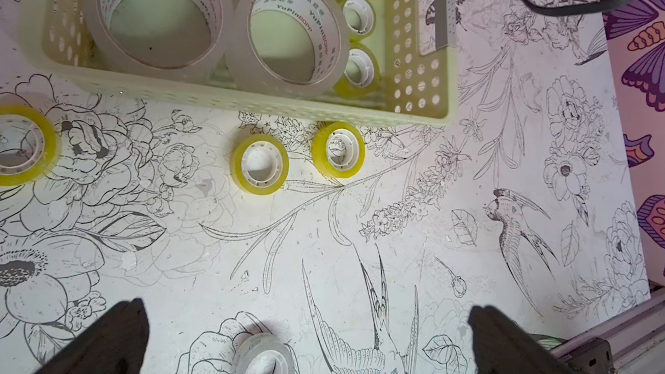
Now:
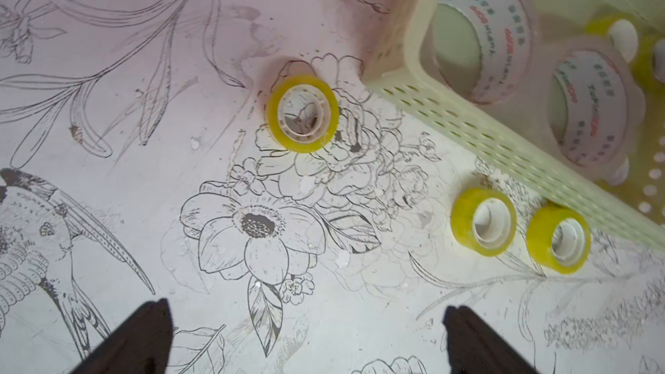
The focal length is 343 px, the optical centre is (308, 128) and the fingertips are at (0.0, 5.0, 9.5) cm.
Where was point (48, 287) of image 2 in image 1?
out of view
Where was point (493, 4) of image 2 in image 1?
out of view
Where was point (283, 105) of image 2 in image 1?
out of view
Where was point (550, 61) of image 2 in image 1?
[248, 6]
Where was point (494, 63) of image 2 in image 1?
[212, 24]
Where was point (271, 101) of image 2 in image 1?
out of view
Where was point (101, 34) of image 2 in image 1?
out of view
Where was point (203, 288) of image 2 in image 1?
out of view
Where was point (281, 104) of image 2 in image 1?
out of view
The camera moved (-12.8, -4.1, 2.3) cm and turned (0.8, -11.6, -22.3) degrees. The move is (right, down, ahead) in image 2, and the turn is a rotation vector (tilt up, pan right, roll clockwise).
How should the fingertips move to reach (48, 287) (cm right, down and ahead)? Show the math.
Match in image 1: out of view, so can't triangulate
Depth by eye ~ 19.9 cm
Right of the camera ~ -15.1 cm
Down from the camera ~ 8.7 cm
Offset = (right, down, depth) - fingertips = (-15.1, 8.7, 19.9) - (0.0, 5.0, 9.5) = (-15.1, 3.7, 10.4) cm
Between the fingers? no
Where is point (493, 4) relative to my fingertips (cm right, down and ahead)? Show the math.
Match in image 1: out of view, so can't triangulate
Depth by eye ~ 24.4 cm
Right of the camera ~ 13.2 cm
Down from the camera ~ -8.3 cm
Offset = (right, down, depth) - fingertips = (13.2, -8.3, 24.4) - (0.0, 5.0, 9.5) = (13.2, -13.3, 14.9) cm
Between the fingers? no
